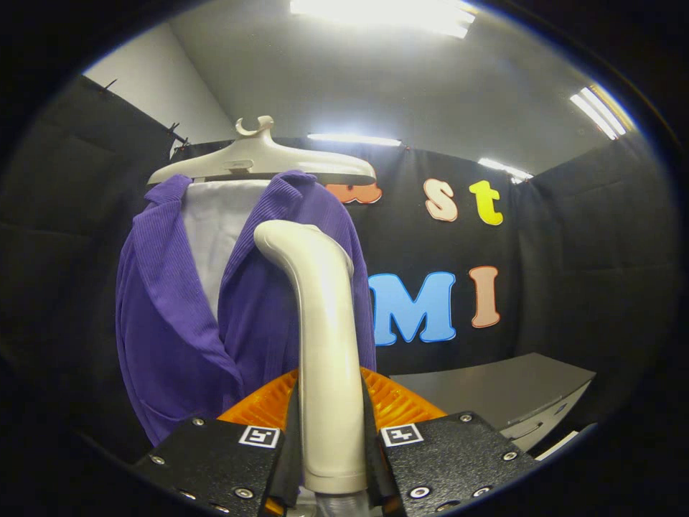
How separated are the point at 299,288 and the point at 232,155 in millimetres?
299

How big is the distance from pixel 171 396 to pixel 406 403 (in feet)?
1.021

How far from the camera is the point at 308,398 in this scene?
9.1 centimetres

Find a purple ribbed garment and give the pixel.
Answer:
(164, 323)

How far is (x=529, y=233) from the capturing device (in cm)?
87.8

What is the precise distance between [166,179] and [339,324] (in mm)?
386

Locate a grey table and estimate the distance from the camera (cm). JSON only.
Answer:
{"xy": [494, 391], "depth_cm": 34.5}

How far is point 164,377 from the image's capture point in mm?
200

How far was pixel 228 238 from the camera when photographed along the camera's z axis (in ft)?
0.843

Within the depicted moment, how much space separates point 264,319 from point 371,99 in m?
2.677

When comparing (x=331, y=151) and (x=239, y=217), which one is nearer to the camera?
(x=239, y=217)

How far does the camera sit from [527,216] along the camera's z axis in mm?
904

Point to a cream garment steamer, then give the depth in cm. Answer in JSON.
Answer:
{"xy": [322, 317], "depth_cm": 12.0}

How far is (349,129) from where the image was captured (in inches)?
101.62

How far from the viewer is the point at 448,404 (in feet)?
1.097

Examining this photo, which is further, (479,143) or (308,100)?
(479,143)

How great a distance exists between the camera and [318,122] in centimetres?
244.2

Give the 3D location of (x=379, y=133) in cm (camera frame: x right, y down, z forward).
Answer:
(47.1, -184.5, 260.4)

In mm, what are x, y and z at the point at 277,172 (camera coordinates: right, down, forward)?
(-91, -137, 297)

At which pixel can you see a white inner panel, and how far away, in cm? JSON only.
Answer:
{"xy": [214, 222], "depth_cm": 26.1}

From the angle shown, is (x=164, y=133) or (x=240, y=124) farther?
(x=164, y=133)

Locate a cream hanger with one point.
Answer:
[261, 158]
